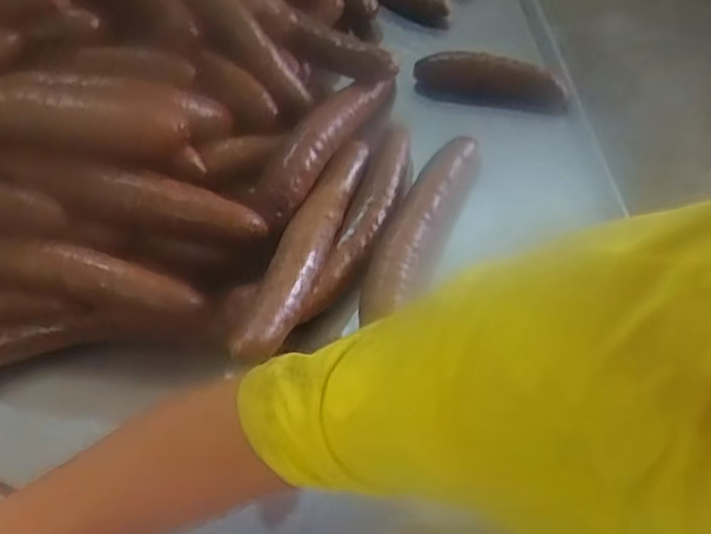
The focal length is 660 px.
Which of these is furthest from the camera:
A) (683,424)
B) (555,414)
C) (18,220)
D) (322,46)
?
(322,46)

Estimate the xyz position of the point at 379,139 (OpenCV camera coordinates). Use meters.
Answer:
(0.023, -0.127, 0.657)

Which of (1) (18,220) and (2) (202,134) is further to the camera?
(2) (202,134)

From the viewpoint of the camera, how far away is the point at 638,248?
0.229 meters

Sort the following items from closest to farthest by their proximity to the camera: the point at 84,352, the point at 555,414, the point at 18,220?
the point at 555,414 → the point at 18,220 → the point at 84,352

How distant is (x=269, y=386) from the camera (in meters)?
0.343

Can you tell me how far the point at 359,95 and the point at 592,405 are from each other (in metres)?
0.479

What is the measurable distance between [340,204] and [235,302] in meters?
0.135

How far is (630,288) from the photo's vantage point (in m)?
0.224

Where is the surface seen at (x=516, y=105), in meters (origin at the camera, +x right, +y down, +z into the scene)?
(0.176, -0.177, 0.722)

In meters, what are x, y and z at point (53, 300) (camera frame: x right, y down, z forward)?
(-0.225, 0.025, 0.490)

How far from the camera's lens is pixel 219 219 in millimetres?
506

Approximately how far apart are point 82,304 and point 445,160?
344mm

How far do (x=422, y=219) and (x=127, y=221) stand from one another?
0.244m

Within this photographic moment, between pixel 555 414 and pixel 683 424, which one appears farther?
pixel 555 414

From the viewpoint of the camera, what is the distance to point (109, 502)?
337mm

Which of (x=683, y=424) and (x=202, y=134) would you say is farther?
(x=202, y=134)

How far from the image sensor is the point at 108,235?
1.633 feet

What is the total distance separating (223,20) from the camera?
0.574m

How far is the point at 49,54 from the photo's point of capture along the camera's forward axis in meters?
0.534

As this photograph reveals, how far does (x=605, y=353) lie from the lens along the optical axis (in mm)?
226

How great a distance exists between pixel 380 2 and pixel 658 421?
2.365 ft

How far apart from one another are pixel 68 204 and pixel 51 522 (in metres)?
0.240
